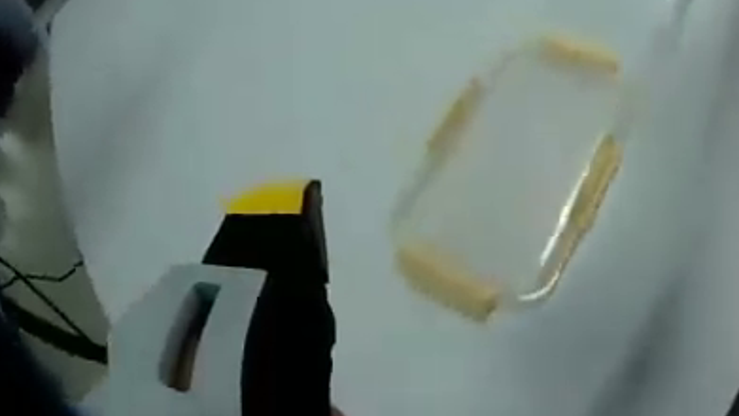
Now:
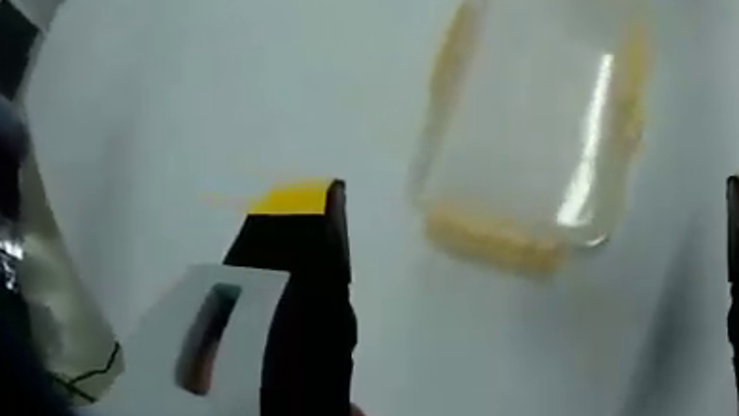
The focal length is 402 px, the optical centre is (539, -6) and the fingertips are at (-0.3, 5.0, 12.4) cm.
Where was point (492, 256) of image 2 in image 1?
[444, 293]
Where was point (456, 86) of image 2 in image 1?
[451, 150]
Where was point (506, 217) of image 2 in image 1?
[466, 265]
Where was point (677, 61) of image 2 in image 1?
[646, 174]
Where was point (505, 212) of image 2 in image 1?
[466, 261]
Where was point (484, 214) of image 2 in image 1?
[449, 260]
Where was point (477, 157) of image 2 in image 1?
[455, 212]
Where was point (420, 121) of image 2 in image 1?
[414, 170]
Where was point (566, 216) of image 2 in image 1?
[519, 274]
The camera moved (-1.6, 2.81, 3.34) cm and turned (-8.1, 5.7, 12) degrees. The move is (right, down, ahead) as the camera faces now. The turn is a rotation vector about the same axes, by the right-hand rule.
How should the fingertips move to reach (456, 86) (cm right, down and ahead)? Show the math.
Match in image 1: (451, 150)
Lens distortion: too large to triangulate
Depth ≈ 22.3 cm
Right of the camera ≈ -4.8 cm
Down from the camera ≈ 5.2 cm
Offset = (right, down, depth) - fingertips = (-4.8, 5.2, 22.3) - (-0.3, 5.0, 12.4) = (-4.5, 0.2, 9.9) cm
Between the fingers? no
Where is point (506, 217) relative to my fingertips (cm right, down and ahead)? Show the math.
Match in image 1: (466, 265)
Lens distortion: large, but it mostly cancels out here
Without the rotation = (466, 265) rotated by (8.1, -5.7, -12) degrees = (481, 205)
Shift in x = 481 - 506 = -25 px
Pixels from centre = 481 - 539 = -58 px
Depth = (focal length * move right - pixels from centre * move ahead) / shift = (402 * (-1.6) - (-58) * 3.34) / (-25) = (-643.2 - (-193.72)) / (-25) = -449.48 / (-25) = 18.0 cm
Right of the camera ≈ -1.7 cm
Down from the camera ≈ 11.2 cm
Offset = (right, down, depth) - fingertips = (-1.7, 11.2, 18.0) - (-0.3, 5.0, 12.4) = (-1.4, 6.2, 5.6) cm
Between the fingers? no
